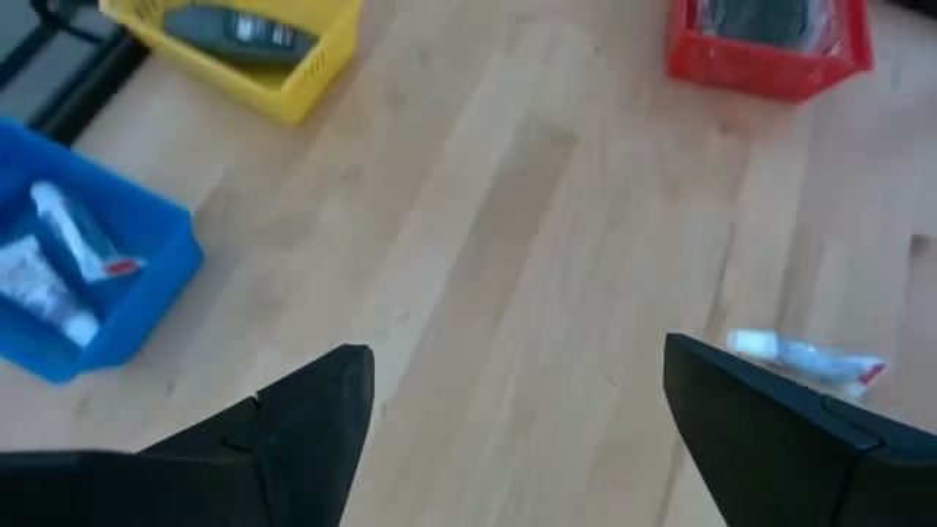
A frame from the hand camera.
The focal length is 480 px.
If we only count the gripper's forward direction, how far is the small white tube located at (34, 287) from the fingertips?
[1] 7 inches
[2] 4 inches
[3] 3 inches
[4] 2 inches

1

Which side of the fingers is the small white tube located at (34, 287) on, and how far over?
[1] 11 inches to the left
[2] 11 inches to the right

1

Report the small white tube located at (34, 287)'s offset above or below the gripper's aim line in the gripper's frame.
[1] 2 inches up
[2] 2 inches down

2

